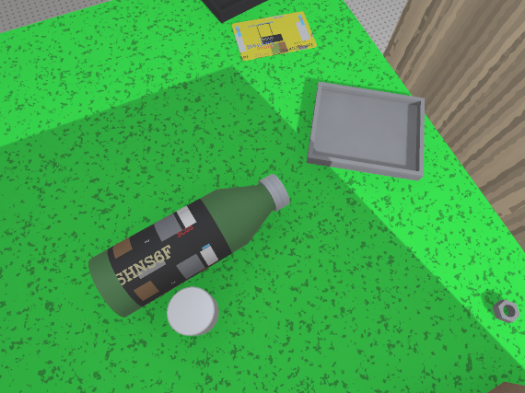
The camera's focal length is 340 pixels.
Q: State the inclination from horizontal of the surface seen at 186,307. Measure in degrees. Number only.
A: 0
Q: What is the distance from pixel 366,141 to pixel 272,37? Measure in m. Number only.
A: 0.163
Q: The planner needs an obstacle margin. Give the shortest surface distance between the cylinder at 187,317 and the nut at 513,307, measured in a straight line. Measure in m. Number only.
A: 0.234
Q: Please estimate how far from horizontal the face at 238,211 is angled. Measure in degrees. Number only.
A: 26
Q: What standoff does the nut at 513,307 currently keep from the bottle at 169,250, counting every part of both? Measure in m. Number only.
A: 0.196
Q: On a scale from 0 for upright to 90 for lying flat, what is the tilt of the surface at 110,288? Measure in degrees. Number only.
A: 69
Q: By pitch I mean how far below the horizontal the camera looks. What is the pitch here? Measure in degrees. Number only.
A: 68
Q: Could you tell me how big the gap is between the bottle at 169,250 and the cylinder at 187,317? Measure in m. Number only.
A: 0.005
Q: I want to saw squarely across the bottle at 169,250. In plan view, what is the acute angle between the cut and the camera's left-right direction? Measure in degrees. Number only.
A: 57
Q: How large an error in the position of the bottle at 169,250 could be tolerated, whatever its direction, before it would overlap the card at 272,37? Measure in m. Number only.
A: 0.155
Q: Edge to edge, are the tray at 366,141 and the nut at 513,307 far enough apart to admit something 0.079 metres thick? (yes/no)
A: yes
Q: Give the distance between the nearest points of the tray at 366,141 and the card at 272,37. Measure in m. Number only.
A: 0.054
